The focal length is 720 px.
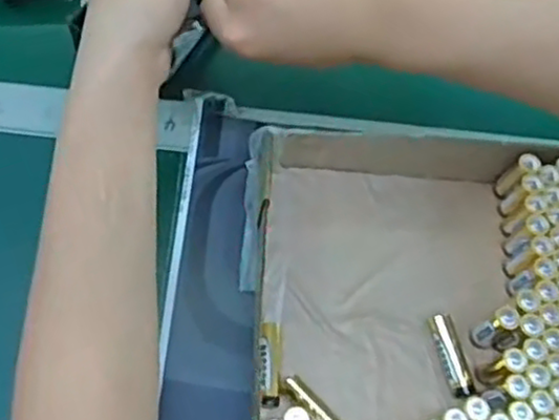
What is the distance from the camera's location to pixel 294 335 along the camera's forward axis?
0.478 m

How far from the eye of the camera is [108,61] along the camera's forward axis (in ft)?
1.269

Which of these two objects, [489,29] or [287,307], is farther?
[287,307]

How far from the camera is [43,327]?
0.367 m

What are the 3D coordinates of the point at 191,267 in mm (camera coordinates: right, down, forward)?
(-61, 37, 496)

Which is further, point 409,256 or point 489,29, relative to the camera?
point 409,256

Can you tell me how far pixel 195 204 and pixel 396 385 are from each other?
175 millimetres

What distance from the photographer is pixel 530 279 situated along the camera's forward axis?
470 millimetres

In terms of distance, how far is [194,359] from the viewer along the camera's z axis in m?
0.472

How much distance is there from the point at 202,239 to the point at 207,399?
0.104 meters

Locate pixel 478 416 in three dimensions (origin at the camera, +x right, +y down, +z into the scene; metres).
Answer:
(0.107, 0.110, 0.430)

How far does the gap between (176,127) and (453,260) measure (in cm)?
21.5

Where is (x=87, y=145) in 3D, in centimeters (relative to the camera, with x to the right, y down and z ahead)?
(-10.5, -3.5, 38.2)

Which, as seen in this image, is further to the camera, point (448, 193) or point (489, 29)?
point (448, 193)

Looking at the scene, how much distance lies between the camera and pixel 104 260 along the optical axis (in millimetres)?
383

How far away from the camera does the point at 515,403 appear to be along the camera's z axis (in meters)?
0.435

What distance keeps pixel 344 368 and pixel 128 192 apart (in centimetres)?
18.1

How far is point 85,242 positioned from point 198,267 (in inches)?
5.04

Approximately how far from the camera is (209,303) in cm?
48.7

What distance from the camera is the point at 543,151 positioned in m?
0.498
